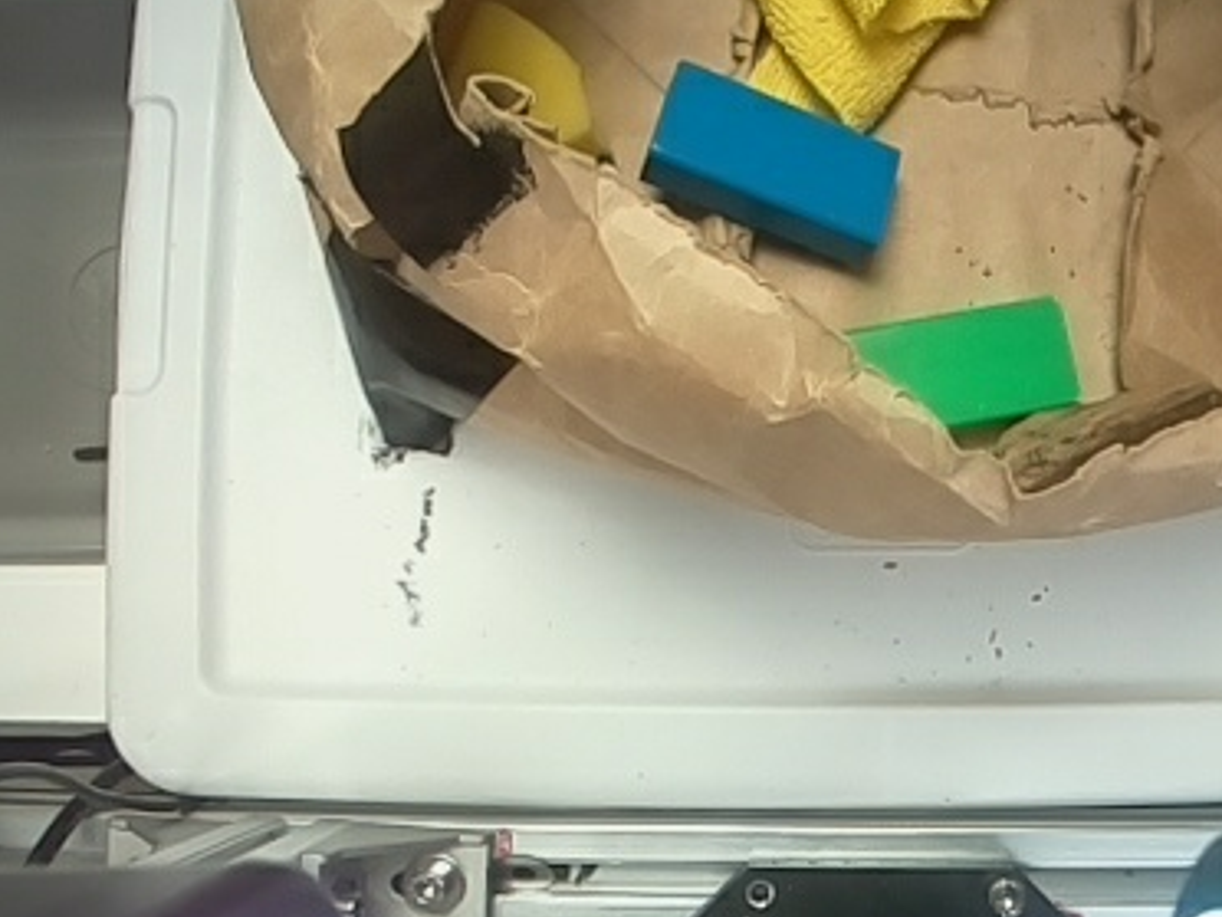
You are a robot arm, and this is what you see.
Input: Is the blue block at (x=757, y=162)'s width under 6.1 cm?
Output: Yes
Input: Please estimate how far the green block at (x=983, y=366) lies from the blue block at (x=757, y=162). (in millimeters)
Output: Approximately 75 mm
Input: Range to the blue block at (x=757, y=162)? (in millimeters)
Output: Approximately 261 mm
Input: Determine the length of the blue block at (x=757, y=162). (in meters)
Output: Approximately 0.061 m
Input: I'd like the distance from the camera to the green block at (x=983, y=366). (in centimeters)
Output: Approximately 26.8 cm
